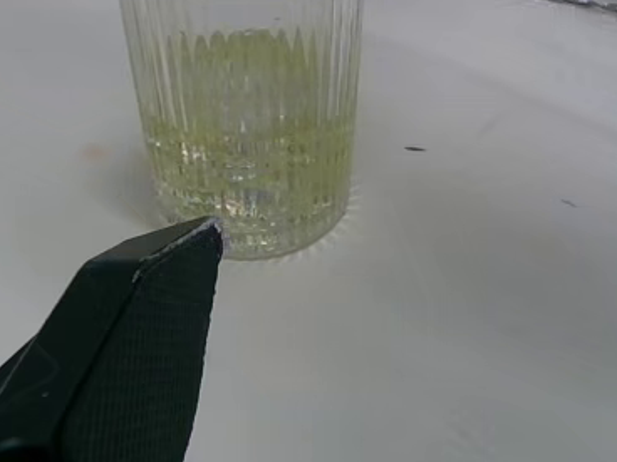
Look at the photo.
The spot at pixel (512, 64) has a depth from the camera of 0.303 m.
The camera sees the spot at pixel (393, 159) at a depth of 0.256 m.
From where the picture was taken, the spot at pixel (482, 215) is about 0.234 m away.
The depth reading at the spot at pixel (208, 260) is 0.097 m.
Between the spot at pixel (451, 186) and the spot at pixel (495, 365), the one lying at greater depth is the spot at pixel (451, 186).
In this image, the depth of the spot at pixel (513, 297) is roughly 0.208 m.
